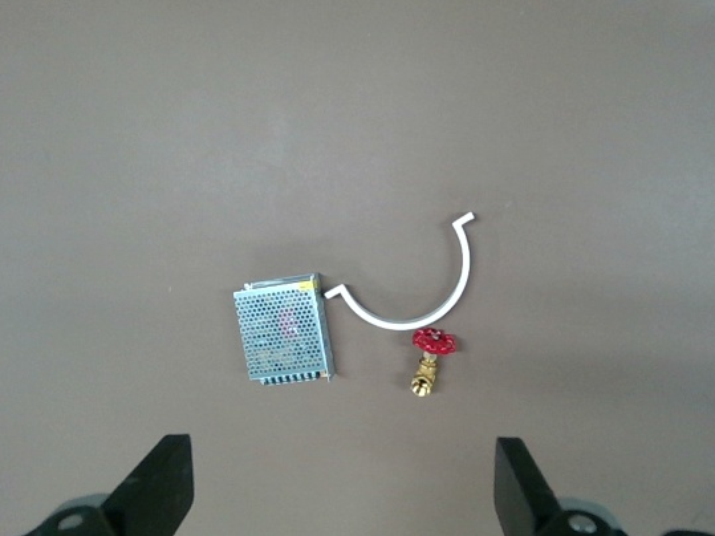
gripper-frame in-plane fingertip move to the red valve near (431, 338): right by 75 mm, then down by 54 mm
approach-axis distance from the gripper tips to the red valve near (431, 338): 430 mm
